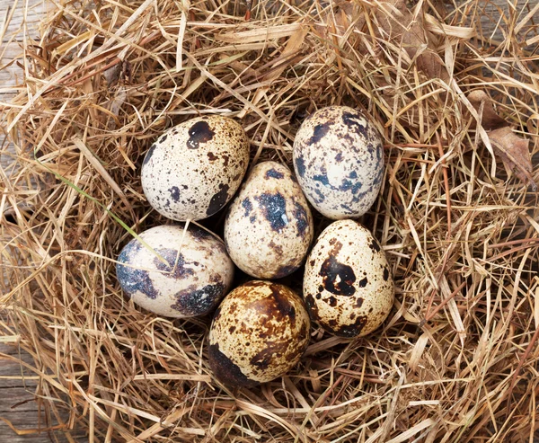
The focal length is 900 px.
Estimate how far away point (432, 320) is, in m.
0.254
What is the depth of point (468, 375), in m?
0.251
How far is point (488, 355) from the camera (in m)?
0.243
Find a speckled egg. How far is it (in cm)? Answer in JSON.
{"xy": [175, 271], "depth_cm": 25.4}
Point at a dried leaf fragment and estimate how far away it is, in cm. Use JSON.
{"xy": [504, 139], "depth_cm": 25.1}
